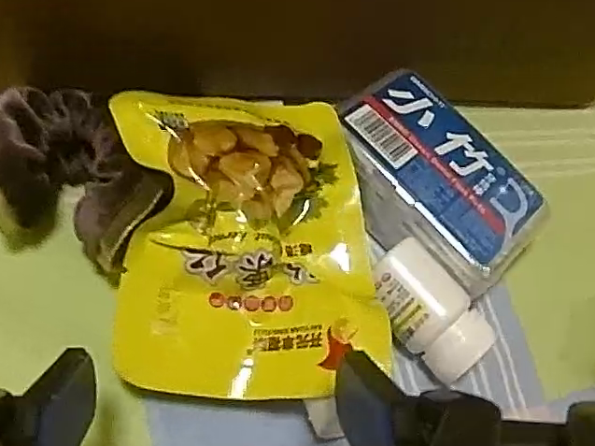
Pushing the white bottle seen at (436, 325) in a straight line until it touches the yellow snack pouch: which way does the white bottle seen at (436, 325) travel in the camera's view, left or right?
left
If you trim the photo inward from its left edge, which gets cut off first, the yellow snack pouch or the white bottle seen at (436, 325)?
the yellow snack pouch
